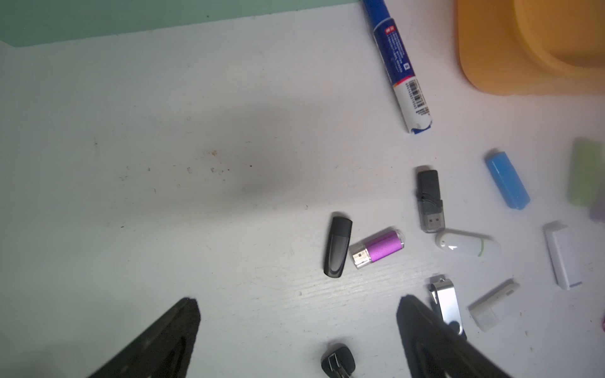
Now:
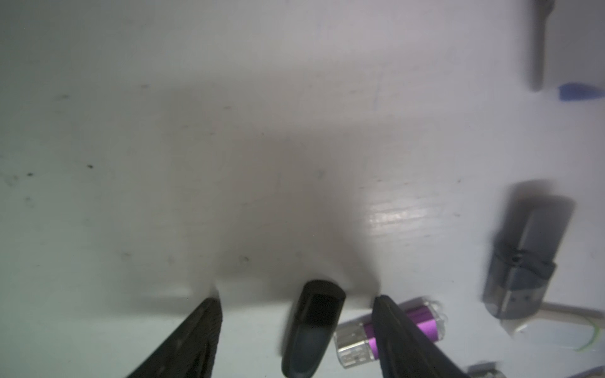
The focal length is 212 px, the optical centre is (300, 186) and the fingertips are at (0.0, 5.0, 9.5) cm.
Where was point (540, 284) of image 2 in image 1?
[439, 211]
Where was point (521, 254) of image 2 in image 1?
[424, 194]
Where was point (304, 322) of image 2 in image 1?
[335, 233]
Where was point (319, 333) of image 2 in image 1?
[342, 239]
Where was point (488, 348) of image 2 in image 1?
[435, 262]
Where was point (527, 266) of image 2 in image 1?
[429, 200]
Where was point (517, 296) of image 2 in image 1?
[432, 218]
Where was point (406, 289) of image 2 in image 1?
[382, 222]
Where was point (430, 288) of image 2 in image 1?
[393, 221]
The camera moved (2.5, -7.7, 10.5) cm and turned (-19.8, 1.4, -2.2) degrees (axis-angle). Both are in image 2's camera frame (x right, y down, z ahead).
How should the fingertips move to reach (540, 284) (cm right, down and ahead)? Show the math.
Match in image 1: (439, 211)
Lens distortion: small
With the camera's turn undone = (439, 211) rotated by (19.8, -1.4, 2.2) degrees = (434, 142)
Shift in y = 142 - 284 = -142 px
Pixels from centre = 142 - 186 = -44 px
Depth = (focal length * move down - pixels from centre * move ahead) / shift = (212 * (-7.7) - (-44) * 10.5) / (-142) = (-1632.4 - (-462)) / (-142) = -1170.4 / (-142) = 8.2 cm
Right of the camera ≈ 9.4 cm
Down from the camera ≈ 3.6 cm
From the fingertips = (right, down, depth) - fingertips = (9.4, 3.6, 8.2) - (0.0, 5.0, 9.5) = (9.4, -1.4, -1.3) cm
Is that point where the fingertips would close? no
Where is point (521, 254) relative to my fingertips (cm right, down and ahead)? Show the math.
Match in image 1: (424, 194)
Lens distortion: small
With the camera's turn undone = (424, 194) rotated by (19.8, -1.4, 2.2) degrees = (423, 124)
Shift in y = 124 - 254 = -130 px
Pixels from centre = 124 - 186 = -62 px
Depth = (focal length * move down - pixels from centre * move ahead) / shift = (212 * (-7.7) - (-62) * 10.5) / (-130) = (-1632.4 - (-651)) / (-130) = -981.4 / (-130) = 7.5 cm
Right of the camera ≈ 7.9 cm
Down from the camera ≈ 2.2 cm
From the fingertips = (right, down, depth) - fingertips = (7.9, 2.2, 7.5) - (0.0, 5.0, 9.5) = (7.9, -2.8, -2.0) cm
Is that point where the fingertips would close? no
